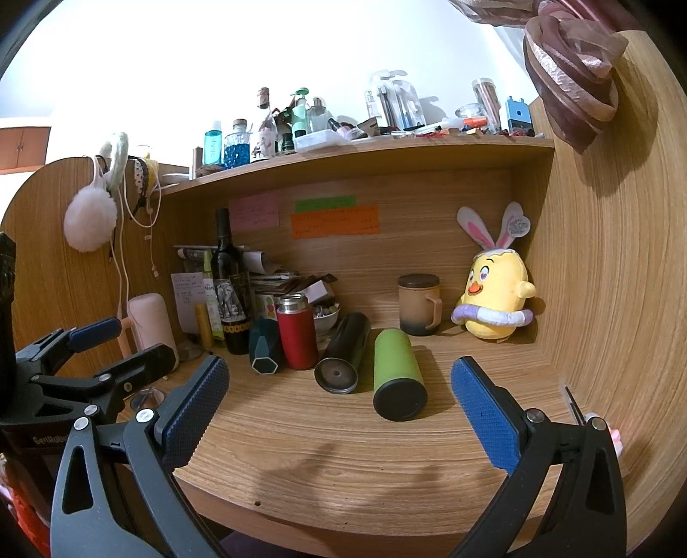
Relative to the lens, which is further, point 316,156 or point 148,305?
point 148,305

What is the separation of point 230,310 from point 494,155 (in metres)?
0.562

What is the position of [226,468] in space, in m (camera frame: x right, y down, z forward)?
(-0.125, 0.203, 0.225)

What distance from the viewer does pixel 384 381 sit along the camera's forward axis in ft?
0.962

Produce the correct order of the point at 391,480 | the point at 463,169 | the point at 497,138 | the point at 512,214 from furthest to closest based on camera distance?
the point at 463,169, the point at 512,214, the point at 497,138, the point at 391,480

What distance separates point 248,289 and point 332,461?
0.376 meters

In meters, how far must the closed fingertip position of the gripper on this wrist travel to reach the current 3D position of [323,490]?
0.178

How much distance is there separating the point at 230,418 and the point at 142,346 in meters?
0.234

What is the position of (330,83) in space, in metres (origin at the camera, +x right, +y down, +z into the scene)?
(-0.021, -0.499, 0.517)

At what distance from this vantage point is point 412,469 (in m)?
0.216

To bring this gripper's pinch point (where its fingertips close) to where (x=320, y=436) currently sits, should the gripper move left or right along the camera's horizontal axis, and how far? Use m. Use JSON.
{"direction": "left", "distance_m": 0.024}

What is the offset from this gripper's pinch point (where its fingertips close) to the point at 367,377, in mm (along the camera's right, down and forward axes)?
(45, 110, 279)

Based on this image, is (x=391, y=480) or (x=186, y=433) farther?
(x=391, y=480)

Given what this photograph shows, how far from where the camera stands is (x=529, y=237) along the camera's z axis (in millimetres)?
421

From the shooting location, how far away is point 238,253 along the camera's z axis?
0.491m

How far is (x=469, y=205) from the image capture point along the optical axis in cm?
51.8

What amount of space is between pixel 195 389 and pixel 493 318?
440 mm

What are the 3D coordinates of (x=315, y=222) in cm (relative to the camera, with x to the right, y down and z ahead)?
(-5.5, -14.8, 60.9)

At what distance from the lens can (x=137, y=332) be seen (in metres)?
0.376

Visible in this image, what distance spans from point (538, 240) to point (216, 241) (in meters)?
0.762

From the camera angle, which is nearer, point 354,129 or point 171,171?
point 354,129

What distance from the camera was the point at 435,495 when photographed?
0.581ft

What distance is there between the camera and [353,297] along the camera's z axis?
2.079 ft

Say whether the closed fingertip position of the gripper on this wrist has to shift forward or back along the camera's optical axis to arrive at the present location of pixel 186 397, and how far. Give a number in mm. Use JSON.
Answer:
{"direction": "back", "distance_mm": 54}

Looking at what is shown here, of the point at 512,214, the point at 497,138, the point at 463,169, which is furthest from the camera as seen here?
the point at 463,169

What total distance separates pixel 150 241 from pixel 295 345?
1.283 feet

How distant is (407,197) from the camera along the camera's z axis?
0.548m
